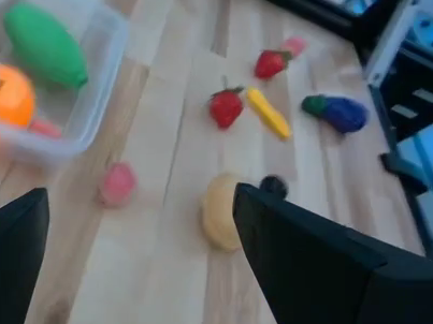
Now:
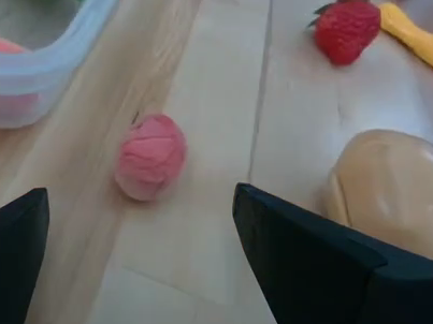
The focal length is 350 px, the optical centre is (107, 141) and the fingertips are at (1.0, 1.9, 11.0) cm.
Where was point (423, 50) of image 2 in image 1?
[270, 121]
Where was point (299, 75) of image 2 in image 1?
[199, 135]
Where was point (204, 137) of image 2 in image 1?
[144, 171]
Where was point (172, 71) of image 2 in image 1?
[127, 131]
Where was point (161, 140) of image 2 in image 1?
[123, 176]
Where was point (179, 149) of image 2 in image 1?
[132, 179]
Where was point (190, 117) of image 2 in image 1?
[137, 159]
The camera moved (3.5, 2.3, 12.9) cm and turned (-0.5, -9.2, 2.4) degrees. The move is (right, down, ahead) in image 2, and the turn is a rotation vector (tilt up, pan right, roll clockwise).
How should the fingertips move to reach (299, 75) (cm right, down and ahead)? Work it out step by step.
Same point in image 1: (199, 135)
Lens distortion: small
Without the rotation = (199, 135) rotated by (0.5, 9.2, -2.4) degrees = (262, 126)
Disparity in y = 126 − 75 = 51 px
Pixels from centre = 126 − 141 = -15 px
Depth = (focal length × move down − pixels from centre × move ahead) ÷ disparity = (350 × 2.3 − (-15) × 12.9) ÷ 51 = (805 − (-193.5)) ÷ 51 = 998.5 ÷ 51 = 19.6 cm
Right of the camera = (x − centre x) × depth ÷ focal length = (299 − 107) × 19.6 ÷ 350 = 10.8 cm
Down from the camera = (y − centre y) × depth ÷ focal length = (75 − 141) × 19.6 ÷ 350 = -3.7 cm
From the fingertips = (right, down, depth) − fingertips = (10.8, -3.7, 19.6) − (1.0, 1.9, 11.0) = (9.8, -5.6, 8.6) cm
Would the fingertips close on that exact spot? no
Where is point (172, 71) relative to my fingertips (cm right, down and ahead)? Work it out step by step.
Same point in image 1: (127, 131)
Lens distortion: small
Without the rotation = (127, 131) rotated by (0.5, 9.2, -2.4) degrees = (184, 126)
Disparity in y = 126 − 71 = 55 px
Pixels from centre = 126 − 141 = -15 px
Depth = (focal length × move down − pixels from centre × move ahead) ÷ disparity = (350 × 2.3 − (-15) × 12.9) ÷ 55 = (805 − (-193.5)) ÷ 55 = 998.5 ÷ 55 = 18.2 cm
Right of the camera = (x − centre x) × depth ÷ focal length = (172 − 107) × 18.2 ÷ 350 = 3.4 cm
Down from the camera = (y − centre y) × depth ÷ focal length = (71 − 141) × 18.2 ÷ 350 = -3.6 cm
From the fingertips = (right, down, depth) − fingertips = (3.4, -3.6, 18.2) − (1.0, 1.9, 11.0) = (2.4, -5.5, 7.2) cm
Would the fingertips close on that exact spot? no
